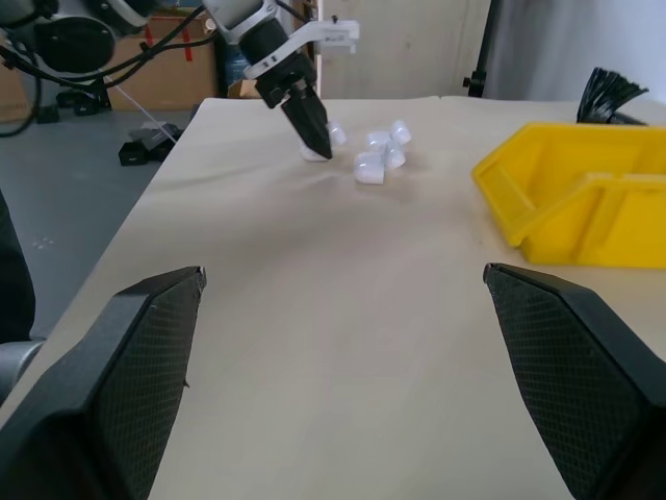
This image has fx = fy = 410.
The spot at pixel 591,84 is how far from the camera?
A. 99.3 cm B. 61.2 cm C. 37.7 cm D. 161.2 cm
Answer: B
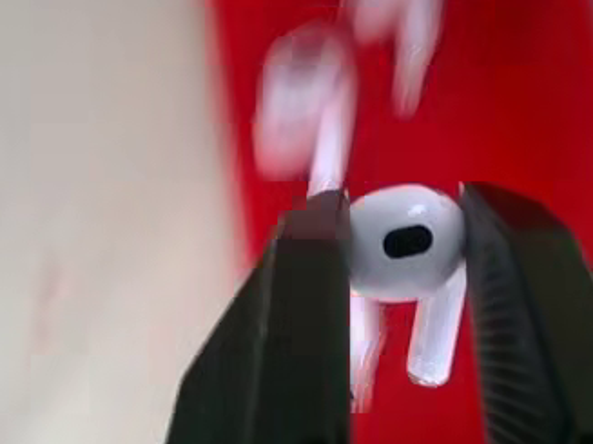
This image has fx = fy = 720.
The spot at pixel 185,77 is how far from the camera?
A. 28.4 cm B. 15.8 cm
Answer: B
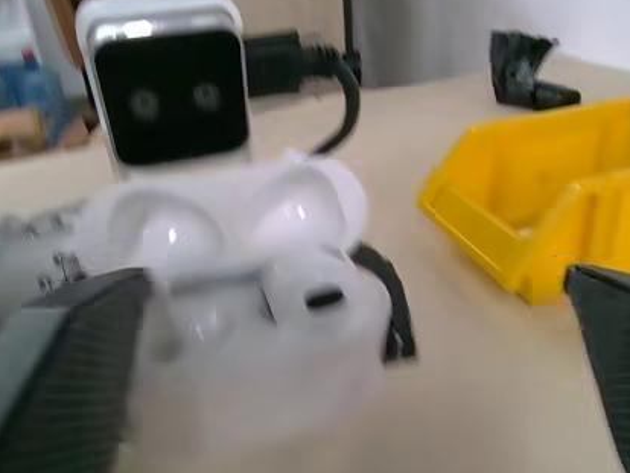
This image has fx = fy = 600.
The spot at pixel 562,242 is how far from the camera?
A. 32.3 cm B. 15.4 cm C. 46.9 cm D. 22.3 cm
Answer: A
